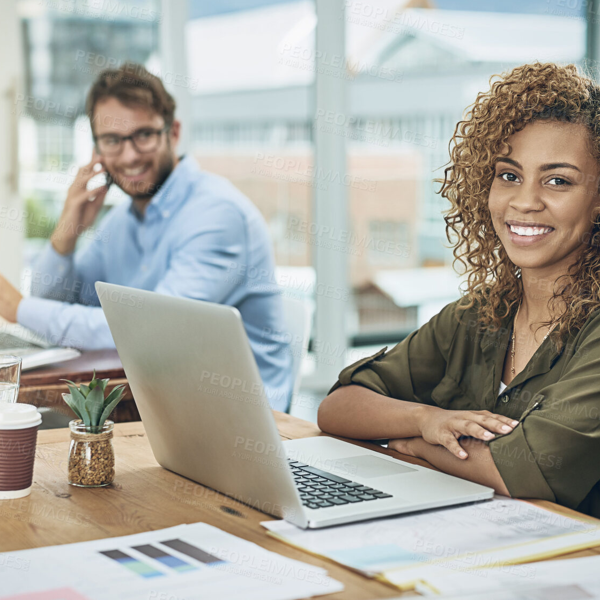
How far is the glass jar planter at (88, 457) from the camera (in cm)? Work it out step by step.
Edge pixels: (80, 419), (80, 486)
True size ≈ 8.4 cm
Apparent size = 486 - 419 = 67 px
Focal length ≈ 920 px
Depth = focal length * true size / apparent size = 920 * 8.4 / 67 = 115.3 cm
